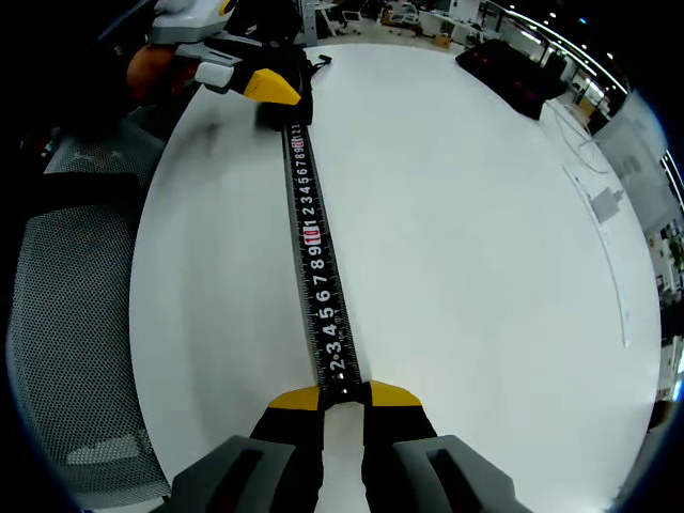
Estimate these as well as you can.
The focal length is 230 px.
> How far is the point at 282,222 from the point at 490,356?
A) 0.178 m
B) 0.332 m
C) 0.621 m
A) 0.178 m
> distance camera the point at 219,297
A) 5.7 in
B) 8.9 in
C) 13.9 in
A) 5.7 in
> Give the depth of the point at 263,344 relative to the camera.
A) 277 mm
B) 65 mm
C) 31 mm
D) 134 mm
D) 134 mm
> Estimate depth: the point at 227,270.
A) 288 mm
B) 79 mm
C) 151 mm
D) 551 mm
C) 151 mm
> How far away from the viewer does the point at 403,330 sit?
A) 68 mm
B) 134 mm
B) 134 mm
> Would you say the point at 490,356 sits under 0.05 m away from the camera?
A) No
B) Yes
A) No
